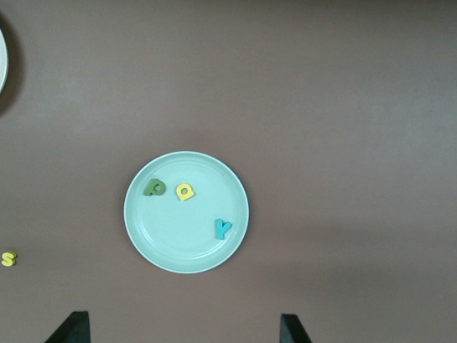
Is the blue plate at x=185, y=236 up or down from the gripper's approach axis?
down
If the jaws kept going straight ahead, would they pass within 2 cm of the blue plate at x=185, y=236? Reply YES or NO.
NO
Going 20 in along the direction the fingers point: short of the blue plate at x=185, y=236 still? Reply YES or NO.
NO
